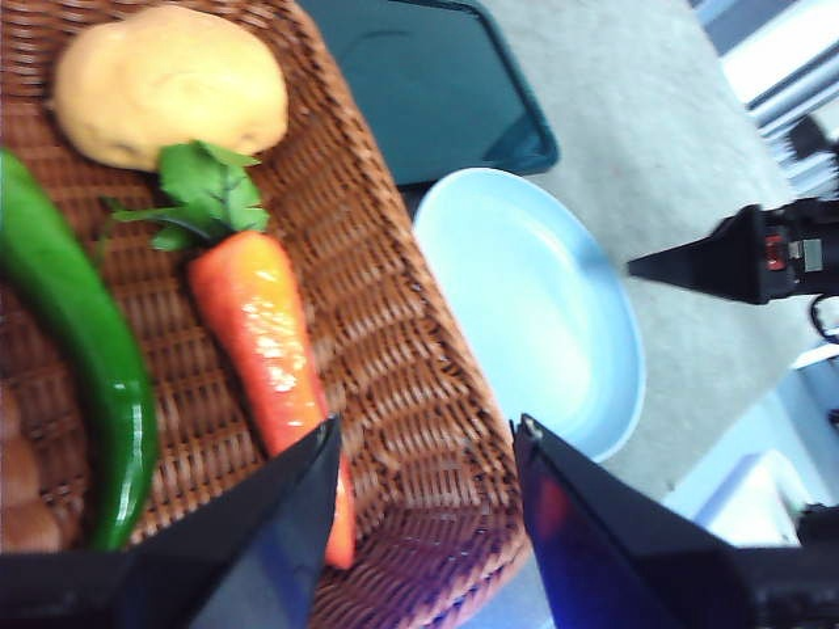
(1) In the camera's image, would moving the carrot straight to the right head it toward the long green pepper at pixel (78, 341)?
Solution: no
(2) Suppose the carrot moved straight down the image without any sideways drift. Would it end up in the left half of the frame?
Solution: yes
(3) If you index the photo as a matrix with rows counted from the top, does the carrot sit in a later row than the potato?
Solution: yes
